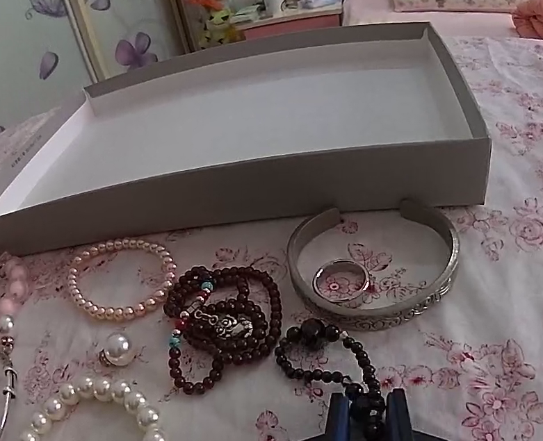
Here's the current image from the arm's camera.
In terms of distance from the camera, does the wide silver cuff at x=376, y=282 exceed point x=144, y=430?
yes
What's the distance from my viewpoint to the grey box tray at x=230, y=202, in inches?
7.7 in
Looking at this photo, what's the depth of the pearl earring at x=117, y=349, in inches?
6.2 in
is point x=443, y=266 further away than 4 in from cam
yes
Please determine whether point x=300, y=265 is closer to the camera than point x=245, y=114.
yes
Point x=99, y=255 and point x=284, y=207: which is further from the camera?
point x=99, y=255
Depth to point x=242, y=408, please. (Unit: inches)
5.2 in
